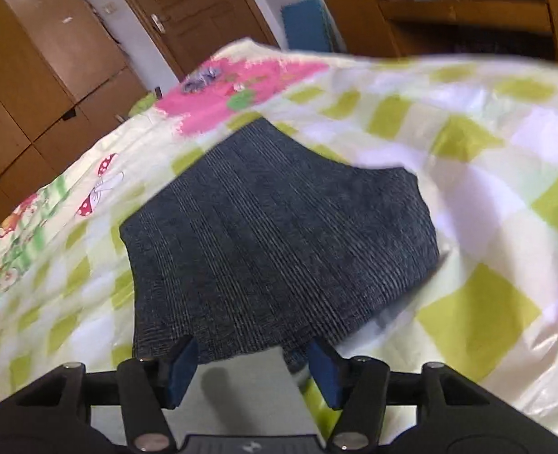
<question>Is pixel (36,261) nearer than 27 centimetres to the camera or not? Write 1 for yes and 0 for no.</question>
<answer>0</answer>
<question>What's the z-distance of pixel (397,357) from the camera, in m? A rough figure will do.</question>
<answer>0.16</answer>
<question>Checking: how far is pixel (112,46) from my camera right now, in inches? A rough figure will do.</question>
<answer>69</answer>
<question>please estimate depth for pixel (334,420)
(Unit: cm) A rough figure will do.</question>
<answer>13</answer>
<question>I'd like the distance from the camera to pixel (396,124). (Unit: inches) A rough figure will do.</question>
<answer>12</answer>
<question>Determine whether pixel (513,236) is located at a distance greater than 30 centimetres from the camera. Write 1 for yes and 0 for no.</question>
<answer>0</answer>
